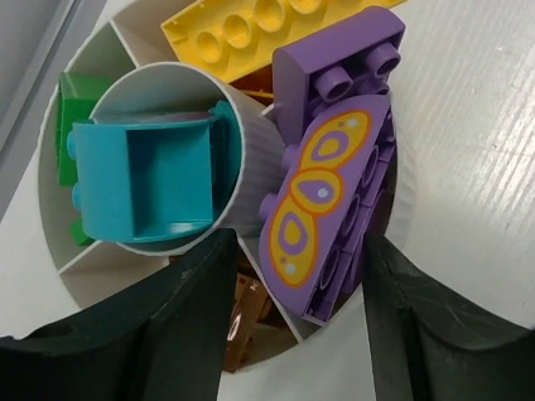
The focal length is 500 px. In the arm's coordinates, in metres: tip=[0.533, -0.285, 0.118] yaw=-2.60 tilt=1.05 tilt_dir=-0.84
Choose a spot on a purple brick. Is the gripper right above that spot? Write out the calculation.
Purple brick: at (347, 59)
Spot straight below the gripper: (297, 241)
Gap right in the picture ≈ 0.021 m
Gap up in the picture ≈ 0.048 m
Picture right, in the arm's axes = (cos(yaw), sin(yaw)) = (cos(-2.60), sin(-2.60)) = (-0.857, -0.516)
Picture up, in the arm's axes = (-sin(yaw), cos(yaw)) = (0.516, -0.857)
Move = gap right × picture right + gap up × picture up = 0.021 × (-0.857, -0.516) + 0.048 × (0.516, -0.857) = (0.007, -0.052) m
Target = tip + move = (0.533, -0.285) + (0.007, -0.052) = (0.540, -0.337) m
Length of the move = √(0.007² + (-0.052)²) = 0.052 m
Lined up (within 0.02 m)? 0.052 ≥ 0.02, so no
